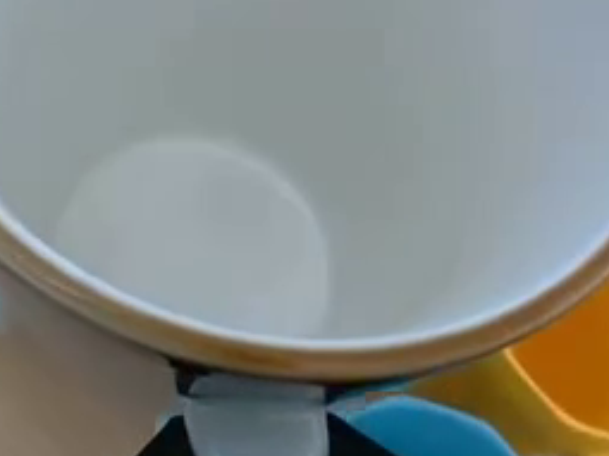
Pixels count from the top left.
The estimated depth of the spot at column 149, row 144 from the camera is 6 inches.
The estimated depth of the spot at column 75, row 450 from the camera is 11 inches.
The estimated depth of the spot at column 500, row 282 from the camera is 4 inches.
The estimated depth of the spot at column 502, row 397 from the camera is 9 inches.
